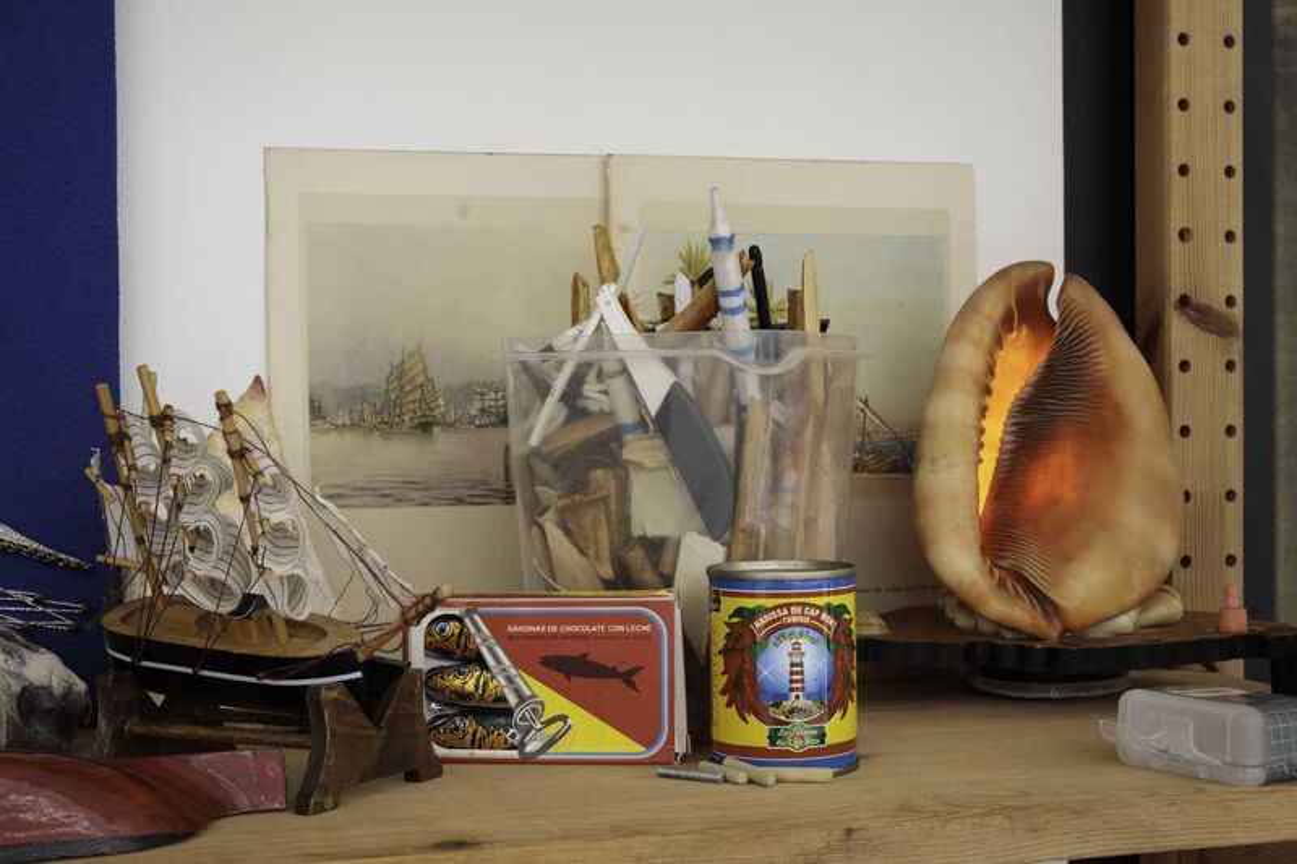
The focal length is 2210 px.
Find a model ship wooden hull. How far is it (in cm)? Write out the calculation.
Position in the image: (232, 654)
Endpoints: (106, 641), (365, 670)
Span in the image = sqrt((365 - 106)^2 + (670 - 641)^2) = 261 px
Actual span: about 12.1 cm
Distance = focal length * actual span / span in the image = 2210 * 12.1 / 261 = 102.5 cm
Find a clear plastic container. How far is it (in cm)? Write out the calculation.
Position in the image: (676, 451)
Endpoints: (511, 474), (851, 432)
Span in the image = sqrt((851 - 511)^2 + (474 - 432)^2) = 343 px
Actual span: about 17.4 cm
Distance = focal length * actual span / span in the image = 2210 * 17.4 / 343 = 112.1 cm
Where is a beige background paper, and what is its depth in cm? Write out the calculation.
Position in the image: (626, 208)
Endpoints: (271, 305), (971, 286)
Span in the image = sqrt((971 - 271)^2 + (305 - 286)^2) = 700 px
Actual span: about 40.8 cm
Distance = focal length * actual span / span in the image = 2210 * 40.8 / 700 = 128.8 cm
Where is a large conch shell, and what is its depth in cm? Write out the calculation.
Position in the image: (1044, 459)
Endpoints: (1022, 265), (1064, 631)
Span in the image = sqrt((1064 - 1022)^2 + (631 - 265)^2) = 368 px
Actual span: about 20.3 cm
Distance = focal length * actual span / span in the image = 2210 * 20.3 / 368 = 121.9 cm
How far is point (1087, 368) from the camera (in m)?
1.226
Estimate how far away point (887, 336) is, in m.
1.328
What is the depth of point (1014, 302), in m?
1.234
